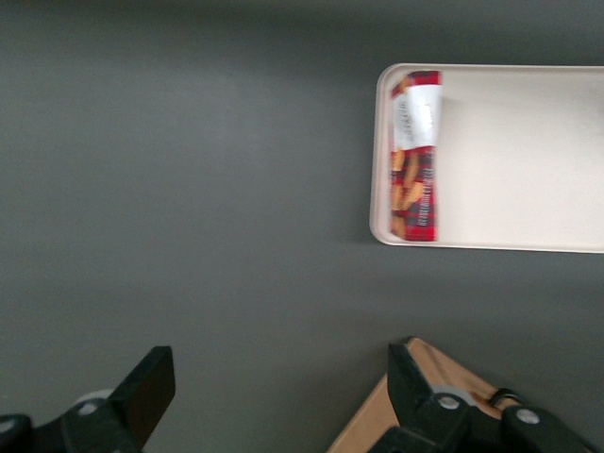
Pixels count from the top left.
Depth reading at the cream tray at pixel (528, 159)? Answer: 21.3 in from the camera.
Please report the distance between the lens and the red cookie box at pixel (418, 156). Answer: Roughly 18.3 in.
the camera and the wooden two-drawer cabinet at pixel (367, 429) less than 30 in apart? Write 1 for yes and 0 for no. Answer: 1
The spot at pixel (247, 421) from the spot at pixel (228, 23), distance? Answer: Looks like 25.1 in.
How far from the wooden two-drawer cabinet at pixel (367, 429) is the red cookie box at pixel (418, 156)? Answer: Estimated: 16.3 in.
In terms of distance from the camera, does the spot at pixel (228, 23) exceed the spot at pixel (247, 421)? Write 1 for yes and 0 for no. Answer: 0
